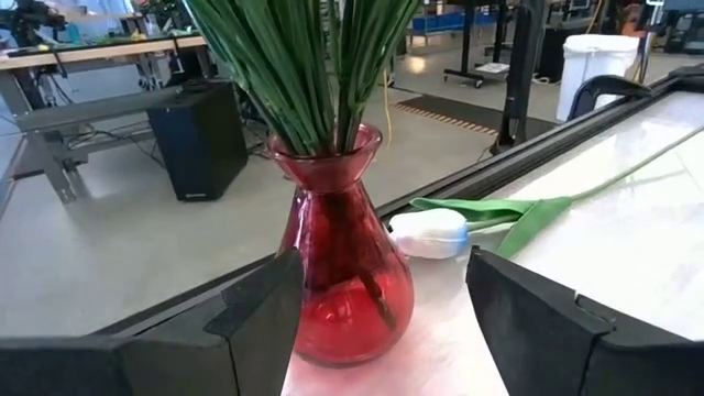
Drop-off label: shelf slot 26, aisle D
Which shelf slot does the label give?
The label gives shelf slot 26.

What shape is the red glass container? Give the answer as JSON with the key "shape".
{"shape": "rounded at the bottom, narrowing to a neck, with a flared rim"}

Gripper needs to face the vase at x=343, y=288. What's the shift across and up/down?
Left 0.015m, down 0.026m.

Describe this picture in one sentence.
A gripper's two dark jaws are open around a red glass vase holding green stems, with a white tulip lying on the table beside it and a workshop-like room behind.

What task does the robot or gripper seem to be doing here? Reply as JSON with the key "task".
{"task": "arranging artificial flowers in a vase"}

